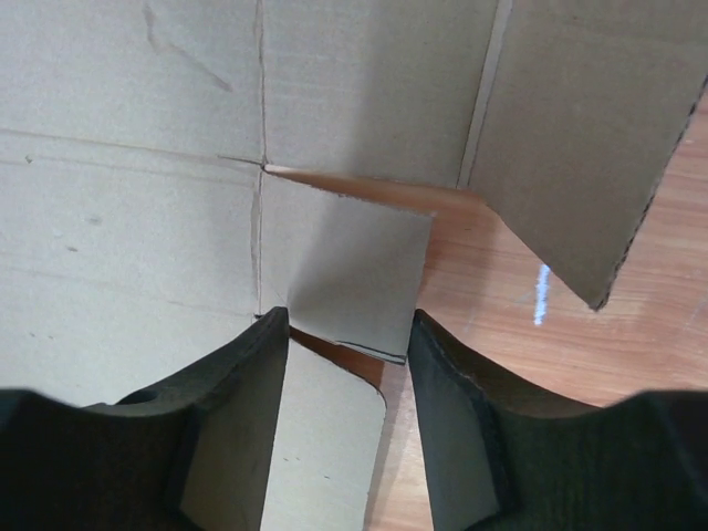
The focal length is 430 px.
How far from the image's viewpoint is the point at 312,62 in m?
0.119

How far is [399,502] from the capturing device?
22.6 cm

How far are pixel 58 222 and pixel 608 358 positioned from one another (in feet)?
0.699

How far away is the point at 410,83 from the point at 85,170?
0.379 ft

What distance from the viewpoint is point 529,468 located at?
53 millimetres

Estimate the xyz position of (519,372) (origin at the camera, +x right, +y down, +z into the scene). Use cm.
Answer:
(6.5, 4.2, 16.6)

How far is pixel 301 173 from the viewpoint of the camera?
0.137 metres

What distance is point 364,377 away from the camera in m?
0.180

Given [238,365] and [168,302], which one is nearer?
[238,365]

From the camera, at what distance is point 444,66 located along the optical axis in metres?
0.115

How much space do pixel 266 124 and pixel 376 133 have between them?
0.034m

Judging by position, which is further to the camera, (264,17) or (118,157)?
(118,157)

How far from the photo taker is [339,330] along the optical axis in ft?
0.523

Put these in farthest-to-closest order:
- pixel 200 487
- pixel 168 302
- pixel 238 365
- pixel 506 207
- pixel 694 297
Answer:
pixel 168 302, pixel 694 297, pixel 506 207, pixel 238 365, pixel 200 487

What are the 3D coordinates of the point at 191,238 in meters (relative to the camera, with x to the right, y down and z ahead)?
(-0.058, -0.009, 0.157)

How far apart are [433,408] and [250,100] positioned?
0.101 m

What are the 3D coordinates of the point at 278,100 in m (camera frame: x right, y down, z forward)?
(-0.021, -0.048, 0.126)

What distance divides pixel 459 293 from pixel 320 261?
5.0 centimetres

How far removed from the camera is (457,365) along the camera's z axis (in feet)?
0.310

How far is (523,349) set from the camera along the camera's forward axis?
0.524 ft

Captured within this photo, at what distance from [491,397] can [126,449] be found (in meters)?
0.055

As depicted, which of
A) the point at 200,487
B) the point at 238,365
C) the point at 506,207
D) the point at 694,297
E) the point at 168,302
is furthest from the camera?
the point at 168,302

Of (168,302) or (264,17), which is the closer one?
(264,17)
